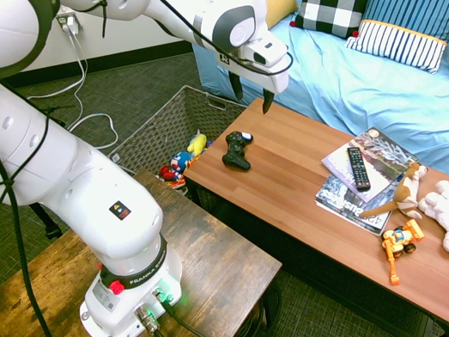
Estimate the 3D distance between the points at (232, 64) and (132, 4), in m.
0.423
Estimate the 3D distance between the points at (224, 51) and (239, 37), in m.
0.038
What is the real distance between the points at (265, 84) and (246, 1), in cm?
21.0
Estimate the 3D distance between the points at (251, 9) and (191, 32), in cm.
12.5
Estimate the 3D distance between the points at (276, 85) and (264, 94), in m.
0.070
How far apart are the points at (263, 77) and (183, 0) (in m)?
0.242
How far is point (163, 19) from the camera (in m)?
0.653
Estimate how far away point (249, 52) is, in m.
0.757
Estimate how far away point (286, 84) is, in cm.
81.3
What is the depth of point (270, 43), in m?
0.769
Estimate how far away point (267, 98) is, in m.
0.861
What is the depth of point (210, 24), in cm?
63.9
